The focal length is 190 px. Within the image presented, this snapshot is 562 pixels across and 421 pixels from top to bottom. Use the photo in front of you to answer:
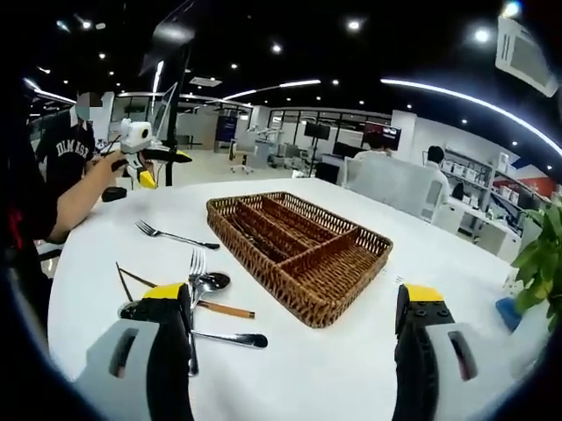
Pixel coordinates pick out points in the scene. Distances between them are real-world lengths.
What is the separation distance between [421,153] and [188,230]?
5.44 m

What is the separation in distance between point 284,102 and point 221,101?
6.674 ft

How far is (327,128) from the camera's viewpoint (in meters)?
3.97

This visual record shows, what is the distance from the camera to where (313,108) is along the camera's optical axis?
5.36 meters

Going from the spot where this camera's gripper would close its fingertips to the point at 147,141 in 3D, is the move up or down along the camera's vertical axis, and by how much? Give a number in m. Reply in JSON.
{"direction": "up", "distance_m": 0.202}

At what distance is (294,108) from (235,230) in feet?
19.62

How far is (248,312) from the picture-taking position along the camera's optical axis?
0.654ft

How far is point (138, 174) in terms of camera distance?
27.3 centimetres

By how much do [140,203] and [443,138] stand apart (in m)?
5.66

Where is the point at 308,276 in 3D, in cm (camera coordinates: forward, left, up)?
(28.1, -2.7, -11.8)

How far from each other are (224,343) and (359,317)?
0.606ft

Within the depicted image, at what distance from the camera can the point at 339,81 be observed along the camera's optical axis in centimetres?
378.1

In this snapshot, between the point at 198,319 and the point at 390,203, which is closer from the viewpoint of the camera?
the point at 198,319

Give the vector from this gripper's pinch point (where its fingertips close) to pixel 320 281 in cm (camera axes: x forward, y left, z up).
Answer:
(14.7, -3.5, -7.0)

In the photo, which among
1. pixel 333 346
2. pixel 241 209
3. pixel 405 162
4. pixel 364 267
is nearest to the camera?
pixel 333 346

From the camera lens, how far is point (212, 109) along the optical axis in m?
5.02

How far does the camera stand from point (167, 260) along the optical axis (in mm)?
250

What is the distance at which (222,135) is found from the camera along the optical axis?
526.3 cm

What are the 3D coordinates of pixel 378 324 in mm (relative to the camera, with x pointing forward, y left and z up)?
(203, -124, -175)

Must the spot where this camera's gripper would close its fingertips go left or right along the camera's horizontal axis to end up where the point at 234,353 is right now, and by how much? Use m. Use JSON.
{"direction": "left", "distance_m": 0.073}

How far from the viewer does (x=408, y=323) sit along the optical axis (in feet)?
0.20

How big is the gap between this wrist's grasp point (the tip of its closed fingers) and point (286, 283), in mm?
99

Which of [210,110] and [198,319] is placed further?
[210,110]

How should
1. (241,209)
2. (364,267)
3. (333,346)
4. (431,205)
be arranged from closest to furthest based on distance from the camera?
1. (333,346)
2. (364,267)
3. (241,209)
4. (431,205)

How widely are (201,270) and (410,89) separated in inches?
187.34

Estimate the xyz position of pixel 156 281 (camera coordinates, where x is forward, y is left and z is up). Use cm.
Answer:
(20.2, 19.9, -11.6)

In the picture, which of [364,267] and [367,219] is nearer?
[364,267]
